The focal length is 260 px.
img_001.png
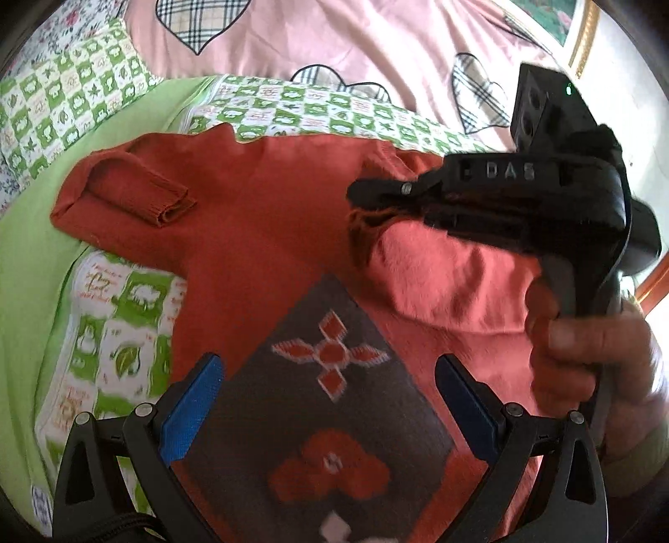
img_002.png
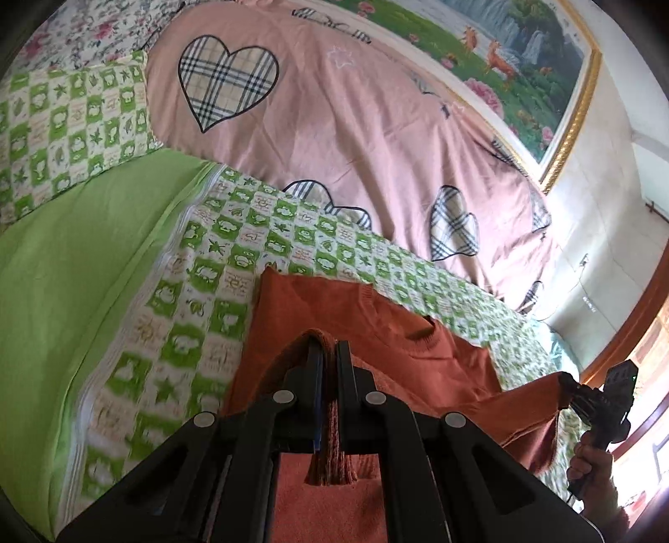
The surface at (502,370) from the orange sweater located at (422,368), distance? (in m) 0.275 meters
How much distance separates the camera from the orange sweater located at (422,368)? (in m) 0.343 meters
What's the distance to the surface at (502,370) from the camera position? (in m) 0.448 meters
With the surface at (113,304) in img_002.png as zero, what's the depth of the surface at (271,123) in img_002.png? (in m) 0.203 meters
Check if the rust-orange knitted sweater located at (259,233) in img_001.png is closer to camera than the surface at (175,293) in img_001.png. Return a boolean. false
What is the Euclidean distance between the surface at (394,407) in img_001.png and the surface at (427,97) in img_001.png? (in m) 0.548 meters
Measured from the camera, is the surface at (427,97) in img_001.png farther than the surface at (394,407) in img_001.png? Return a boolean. true
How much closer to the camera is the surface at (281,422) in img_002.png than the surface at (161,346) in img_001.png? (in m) 0.061 meters
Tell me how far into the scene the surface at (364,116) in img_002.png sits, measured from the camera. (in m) 0.391 meters
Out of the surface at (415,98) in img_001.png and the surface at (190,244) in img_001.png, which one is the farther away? the surface at (415,98) in img_001.png
